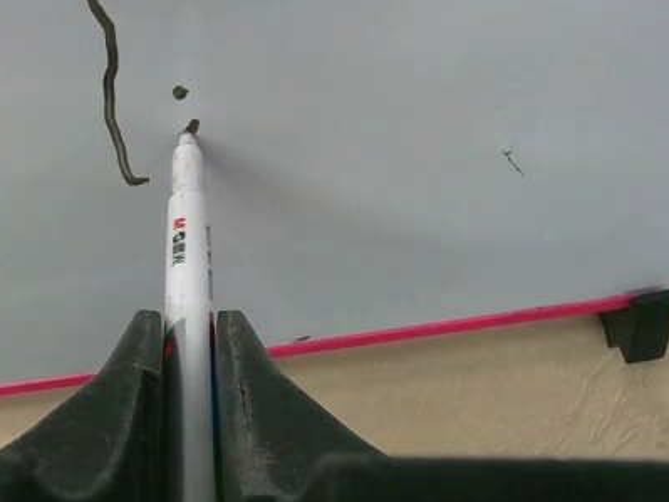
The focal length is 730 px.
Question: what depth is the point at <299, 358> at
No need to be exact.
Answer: 11 inches

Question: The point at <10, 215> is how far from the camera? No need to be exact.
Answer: 8 inches

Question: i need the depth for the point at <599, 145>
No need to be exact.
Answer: 9 inches

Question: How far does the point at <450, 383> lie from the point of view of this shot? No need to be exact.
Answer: 11 inches

